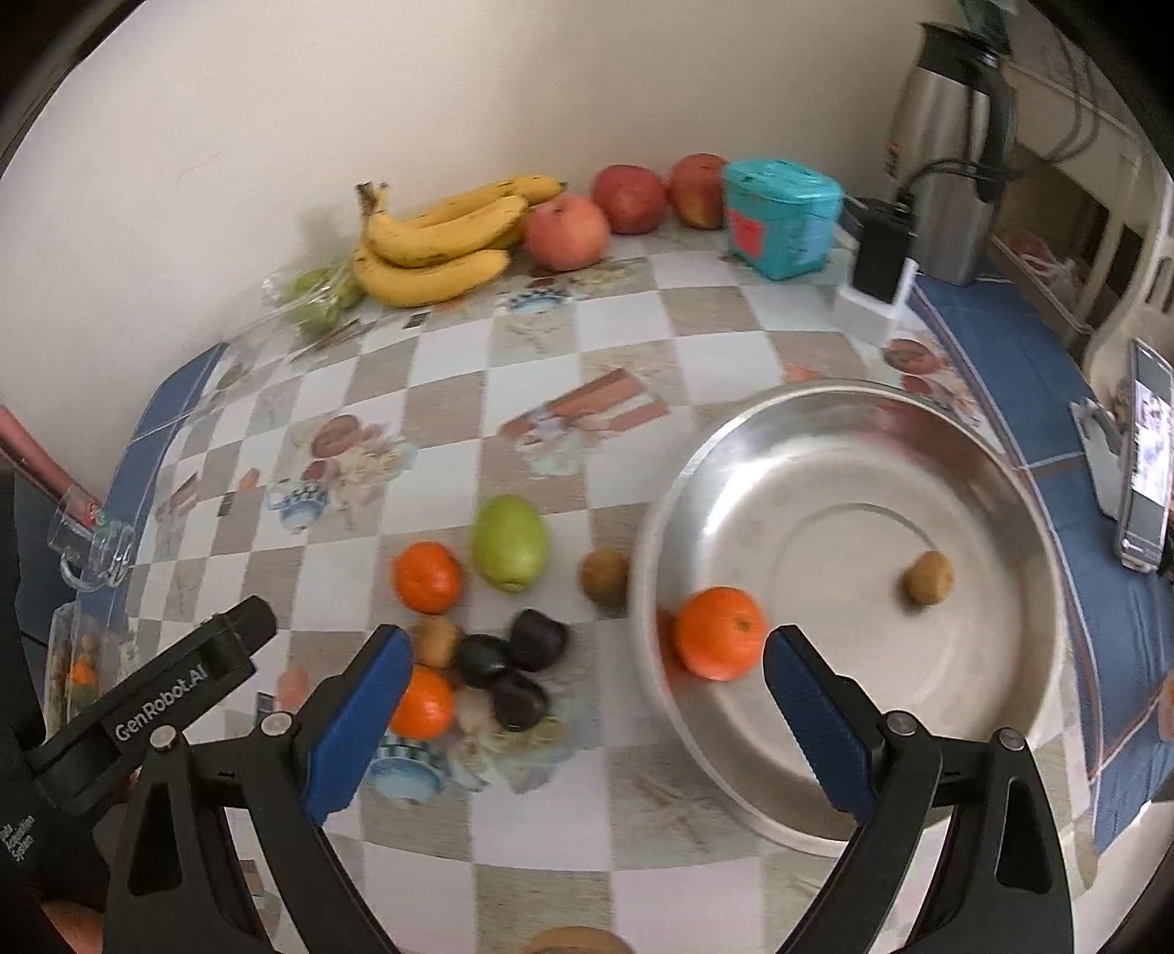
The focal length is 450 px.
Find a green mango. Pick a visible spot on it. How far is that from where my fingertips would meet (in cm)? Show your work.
Where the fingertips would meet: at (588, 629), depth ~ 12.9 cm
Green mango: at (508, 544), depth ~ 20.6 cm
Ahead = object depth - fingertip depth = 20.6 - 12.9 = 7.7 cm
Right of the fingertips ~ -3.6 cm
Down from the fingertips ~ -1.8 cm
Total distance = sqrt(ahead**2 + right**2 + down**2) = sqrt(7.7**2 + (-3.6)**2 + (-1.8)**2) = 8.7 cm
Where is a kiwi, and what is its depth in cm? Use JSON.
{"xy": [927, 578], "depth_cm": 16.9}
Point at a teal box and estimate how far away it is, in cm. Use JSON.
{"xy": [782, 208], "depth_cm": 25.3}
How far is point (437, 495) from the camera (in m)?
0.269
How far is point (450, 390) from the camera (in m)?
0.309
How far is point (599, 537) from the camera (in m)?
0.236
